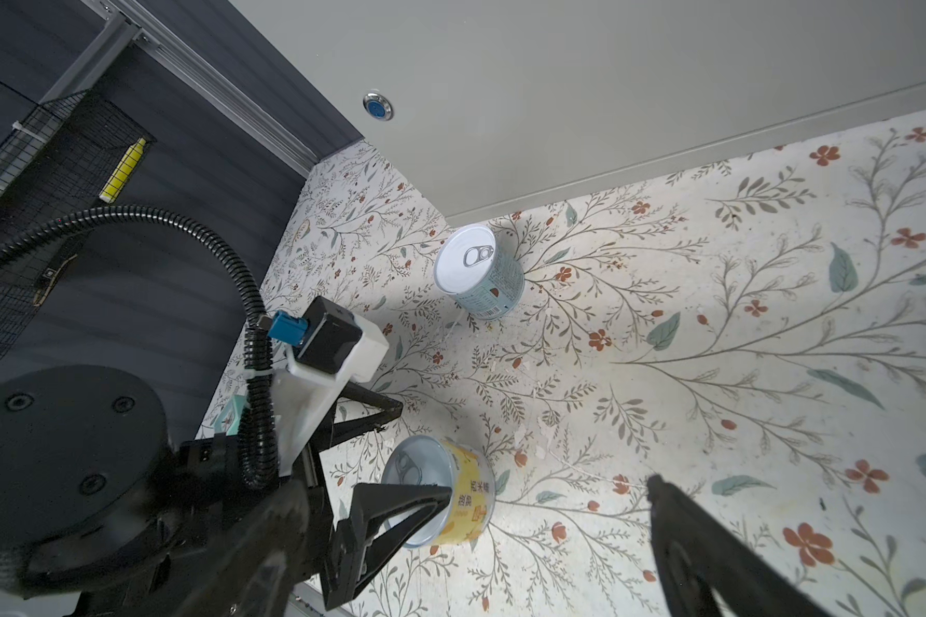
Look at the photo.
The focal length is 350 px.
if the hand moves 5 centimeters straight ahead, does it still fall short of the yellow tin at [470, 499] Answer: yes
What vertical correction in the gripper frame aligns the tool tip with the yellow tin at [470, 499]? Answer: down by 15.9 centimeters
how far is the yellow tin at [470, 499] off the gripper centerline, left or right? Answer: left by 0.5 centimeters
